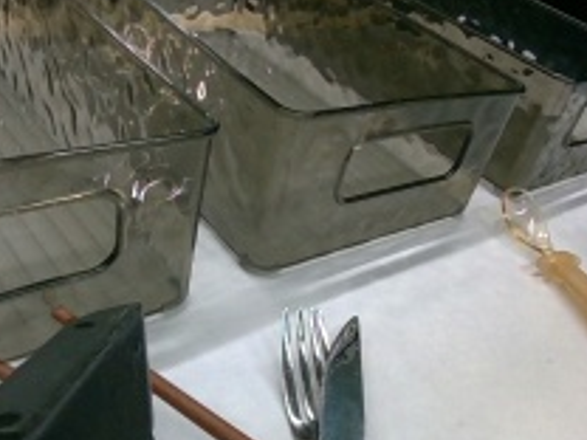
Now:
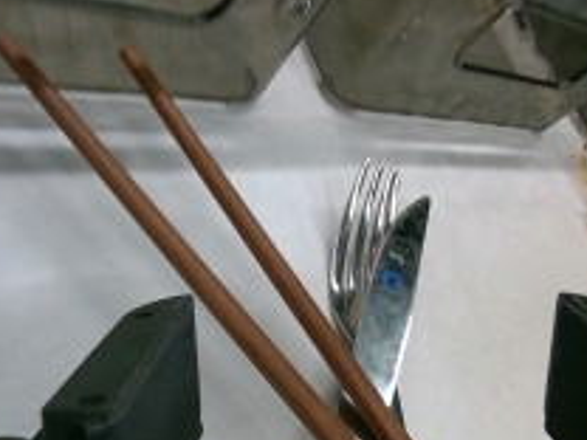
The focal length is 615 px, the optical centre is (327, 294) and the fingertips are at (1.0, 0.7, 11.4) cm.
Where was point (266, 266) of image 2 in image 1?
[220, 437]
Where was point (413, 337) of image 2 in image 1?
[380, 439]
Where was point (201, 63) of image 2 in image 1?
[124, 293]
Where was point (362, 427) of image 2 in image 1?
out of view
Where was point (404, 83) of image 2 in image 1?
[305, 232]
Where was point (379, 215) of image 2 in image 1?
[315, 349]
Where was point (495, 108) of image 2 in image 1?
[402, 216]
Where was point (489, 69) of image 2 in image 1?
[371, 192]
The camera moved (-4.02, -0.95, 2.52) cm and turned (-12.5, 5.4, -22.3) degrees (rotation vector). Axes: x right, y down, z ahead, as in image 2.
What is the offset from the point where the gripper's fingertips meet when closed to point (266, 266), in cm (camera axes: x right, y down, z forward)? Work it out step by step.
Match in image 1: (220, 437)
Lens distortion: small
Without the rotation = (220, 437) rotated by (12.5, -5.4, 22.3) degrees = (142, 243)
Parallax in x = 142 - 266 = -124 px
Pixels from centre = 142 - 327 = -185 px
Depth = (focal length * move right - pixels from centre * move ahead) / parallax = (615 * (-4.02) - (-185) * 2.52) / (-124) = (-2472.3 - (-466.2)) / (-124) = -2006.1 / (-124) = 16.2 cm
Right of the camera = (x - centre x) * depth / focal length = (266 - 327) * 16.2 / 615 = -1.6 cm
Down from the camera = (y - centre y) * depth / focal length = (266 - 294) * 16.2 / 615 = -0.7 cm
Offset = (right, down, depth) - fingertips = (-1.6, -0.7, 16.2) - (1.0, 0.7, 11.4) = (-2.6, -1.4, 4.8) cm
Would closing now pinch that exact spot? no
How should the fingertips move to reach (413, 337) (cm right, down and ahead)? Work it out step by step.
Match in image 1: (380, 439)
Lens distortion: small
Without the rotation = (380, 439) rotated by (12.5, -5.4, 22.3) degrees = (291, 303)
Parallax in x = 291 - 413 = -122 px
Pixels from centre = 291 - 327 = -36 px
Depth = (focal length * move right - pixels from centre * move ahead) / parallax = (615 * (-4.02) - (-36) * 2.52) / (-122) = (-2472.3 - (-90.72)) / (-122) = -2381.58 / (-122) = 19.5 cm
Right of the camera = (x - centre x) * depth / focal length = (413 - 327) * 19.5 / 615 = 2.7 cm
Down from the camera = (y - centre y) * depth / focal length = (337 - 294) * 19.5 / 615 = 1.4 cm
Offset = (right, down, depth) - fingertips = (2.7, 1.4, 19.5) - (1.0, 0.7, 11.4) = (1.7, 0.7, 8.1) cm
Would closing now pinch that exact spot? no
